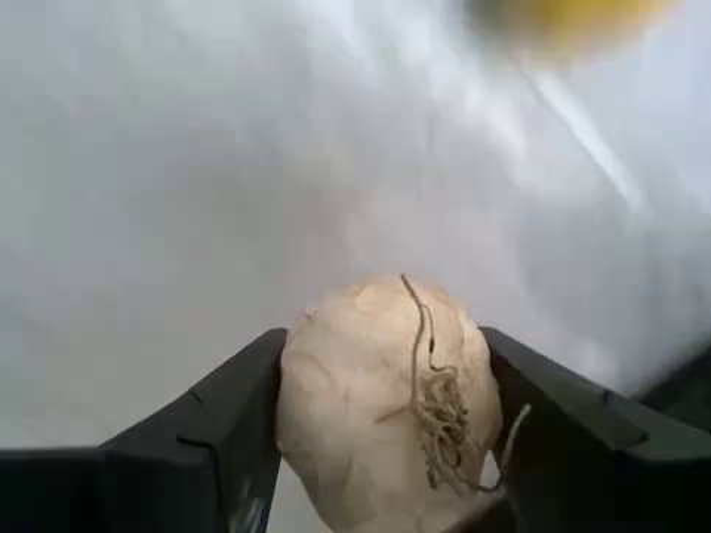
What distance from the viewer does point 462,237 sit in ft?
0.642

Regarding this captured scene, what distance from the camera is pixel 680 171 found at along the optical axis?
20.0cm

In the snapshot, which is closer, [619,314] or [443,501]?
[443,501]

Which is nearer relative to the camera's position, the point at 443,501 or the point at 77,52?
the point at 443,501

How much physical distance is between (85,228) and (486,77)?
15.5cm

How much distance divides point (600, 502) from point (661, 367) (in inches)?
8.22

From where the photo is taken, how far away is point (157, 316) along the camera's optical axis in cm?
18.7

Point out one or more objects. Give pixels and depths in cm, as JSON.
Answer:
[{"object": "pale round bulb", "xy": [378, 372], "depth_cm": 8.5}]

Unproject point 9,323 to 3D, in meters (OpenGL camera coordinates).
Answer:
(-0.134, -0.022, -0.178)

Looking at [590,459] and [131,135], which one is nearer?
[590,459]

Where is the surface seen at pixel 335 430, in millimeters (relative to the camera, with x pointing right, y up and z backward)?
(-4, -28, -82)

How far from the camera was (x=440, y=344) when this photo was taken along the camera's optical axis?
89 mm

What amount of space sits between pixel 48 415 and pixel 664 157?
275 millimetres

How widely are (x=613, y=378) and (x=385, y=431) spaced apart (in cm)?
19.7

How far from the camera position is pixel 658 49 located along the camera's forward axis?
0.589 ft

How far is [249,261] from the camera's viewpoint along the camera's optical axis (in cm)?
18.5

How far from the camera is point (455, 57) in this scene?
0.555ft

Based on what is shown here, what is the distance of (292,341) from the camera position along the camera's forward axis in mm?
95
